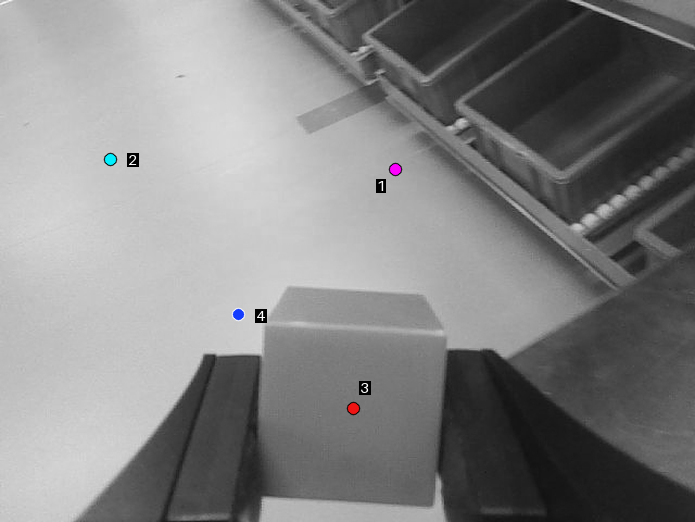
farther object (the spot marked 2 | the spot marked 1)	spot marked 2
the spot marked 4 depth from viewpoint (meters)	1.38
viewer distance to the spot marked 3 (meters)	0.10
